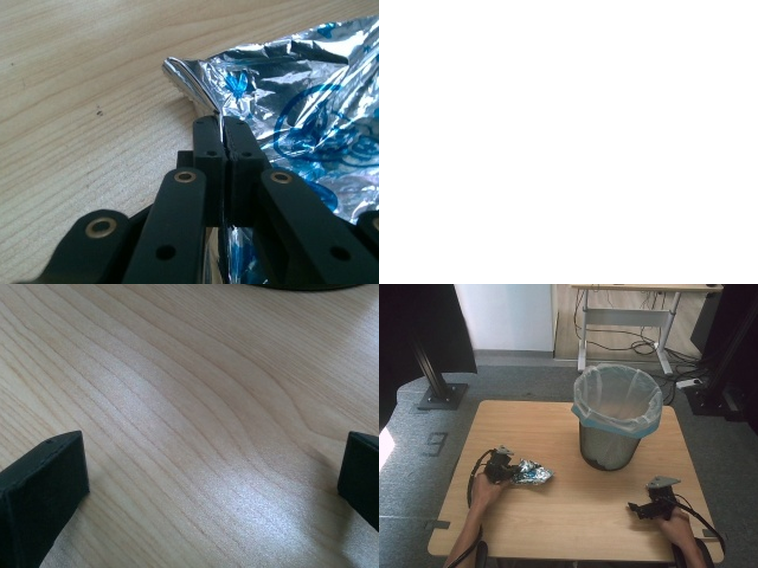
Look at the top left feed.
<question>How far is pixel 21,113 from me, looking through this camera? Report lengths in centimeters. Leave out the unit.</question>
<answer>12.1</answer>
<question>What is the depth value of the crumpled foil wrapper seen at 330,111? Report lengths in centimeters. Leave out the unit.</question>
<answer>11.3</answer>
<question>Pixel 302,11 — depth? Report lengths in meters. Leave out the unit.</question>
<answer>0.153</answer>
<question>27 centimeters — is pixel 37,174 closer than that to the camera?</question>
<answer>yes</answer>
